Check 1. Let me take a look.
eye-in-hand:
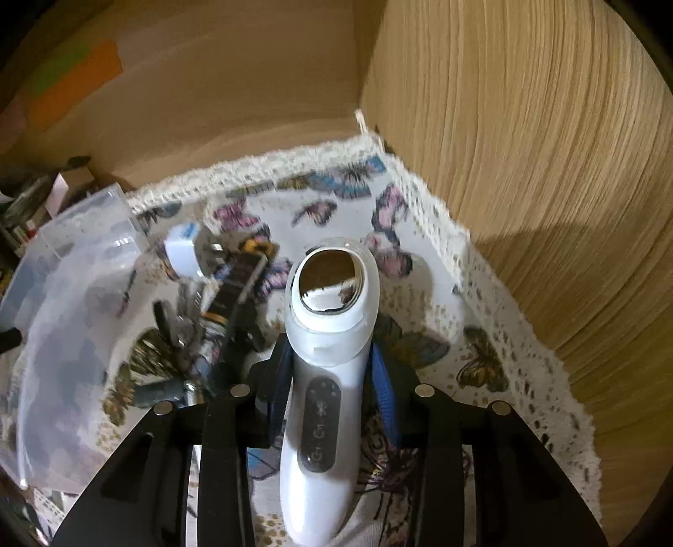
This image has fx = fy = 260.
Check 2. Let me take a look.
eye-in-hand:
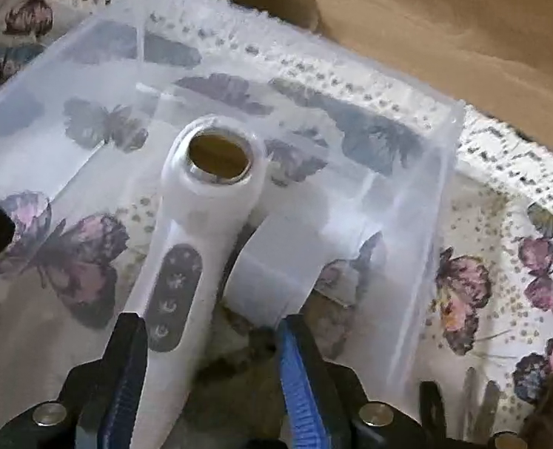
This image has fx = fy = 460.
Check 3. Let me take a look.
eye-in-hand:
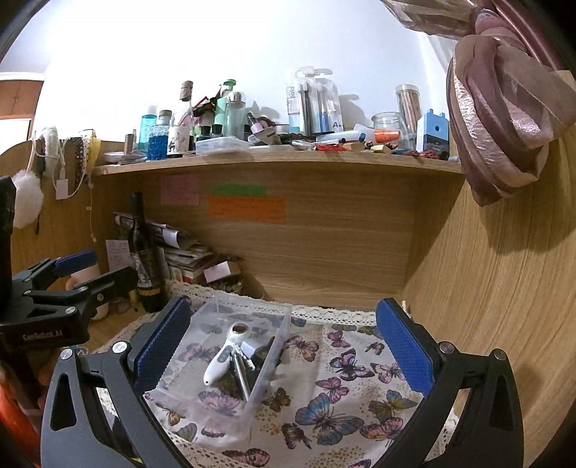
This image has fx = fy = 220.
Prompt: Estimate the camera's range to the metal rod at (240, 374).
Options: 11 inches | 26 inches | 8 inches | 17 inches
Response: 11 inches

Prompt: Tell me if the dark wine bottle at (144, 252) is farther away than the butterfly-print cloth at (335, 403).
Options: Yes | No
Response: Yes

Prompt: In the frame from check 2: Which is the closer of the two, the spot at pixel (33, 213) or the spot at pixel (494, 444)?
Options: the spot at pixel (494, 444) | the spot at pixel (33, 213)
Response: the spot at pixel (494, 444)

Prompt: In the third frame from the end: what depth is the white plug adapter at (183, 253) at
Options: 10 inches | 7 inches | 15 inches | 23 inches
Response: 7 inches

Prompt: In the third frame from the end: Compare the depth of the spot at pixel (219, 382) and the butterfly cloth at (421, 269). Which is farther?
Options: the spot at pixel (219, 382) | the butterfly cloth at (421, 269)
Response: the butterfly cloth at (421, 269)

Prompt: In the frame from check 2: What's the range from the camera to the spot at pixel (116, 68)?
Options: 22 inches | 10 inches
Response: 10 inches

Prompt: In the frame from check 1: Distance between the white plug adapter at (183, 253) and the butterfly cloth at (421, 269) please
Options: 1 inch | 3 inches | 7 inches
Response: 7 inches

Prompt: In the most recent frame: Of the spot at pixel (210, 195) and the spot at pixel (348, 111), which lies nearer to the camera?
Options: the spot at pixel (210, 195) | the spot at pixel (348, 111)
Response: the spot at pixel (348, 111)

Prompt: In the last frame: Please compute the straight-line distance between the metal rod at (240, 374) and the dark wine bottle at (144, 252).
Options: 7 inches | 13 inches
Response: 13 inches

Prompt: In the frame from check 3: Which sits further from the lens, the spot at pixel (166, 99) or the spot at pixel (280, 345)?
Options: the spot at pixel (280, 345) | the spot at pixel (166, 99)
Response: the spot at pixel (166, 99)

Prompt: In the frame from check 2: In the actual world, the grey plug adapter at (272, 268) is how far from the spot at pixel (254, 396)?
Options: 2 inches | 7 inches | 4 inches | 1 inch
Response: 2 inches

